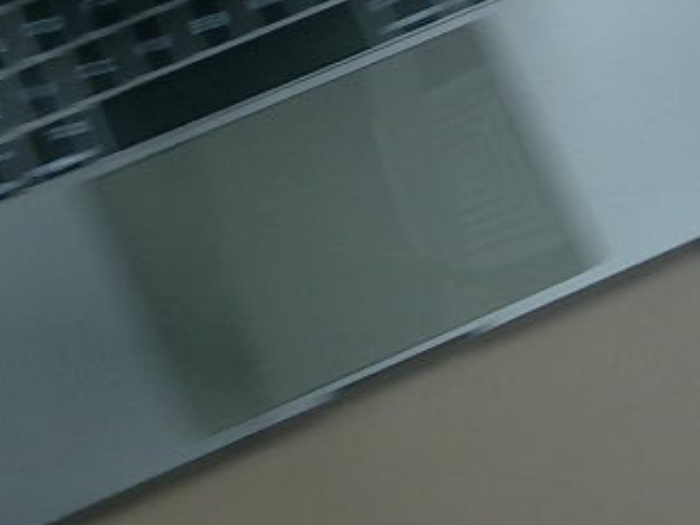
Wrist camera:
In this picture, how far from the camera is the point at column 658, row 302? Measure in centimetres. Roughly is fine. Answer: 31
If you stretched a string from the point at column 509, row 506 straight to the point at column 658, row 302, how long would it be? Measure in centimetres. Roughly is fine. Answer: 8
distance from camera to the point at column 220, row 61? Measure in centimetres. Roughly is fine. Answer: 30
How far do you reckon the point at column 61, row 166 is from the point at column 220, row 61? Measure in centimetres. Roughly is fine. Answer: 6
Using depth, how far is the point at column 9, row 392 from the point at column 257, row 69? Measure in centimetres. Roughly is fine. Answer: 12
